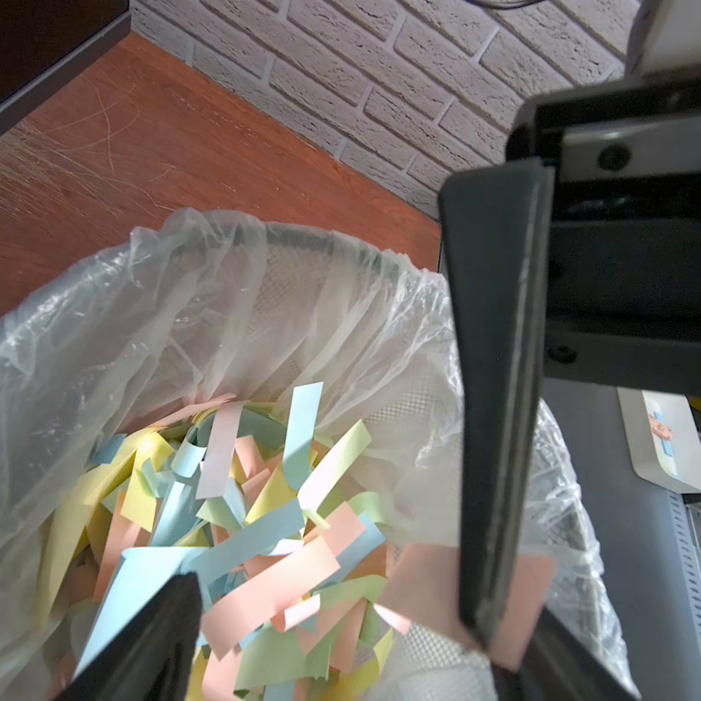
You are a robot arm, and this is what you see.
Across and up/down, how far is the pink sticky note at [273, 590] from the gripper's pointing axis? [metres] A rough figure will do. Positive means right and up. (-0.04, -0.09)
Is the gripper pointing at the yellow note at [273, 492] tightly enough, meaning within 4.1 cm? No
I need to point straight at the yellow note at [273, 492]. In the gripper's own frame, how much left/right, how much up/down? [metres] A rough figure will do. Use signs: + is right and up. (-0.04, -0.09)
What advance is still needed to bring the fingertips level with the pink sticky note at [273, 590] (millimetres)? 60
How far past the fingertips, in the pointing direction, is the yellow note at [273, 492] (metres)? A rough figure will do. 0.11
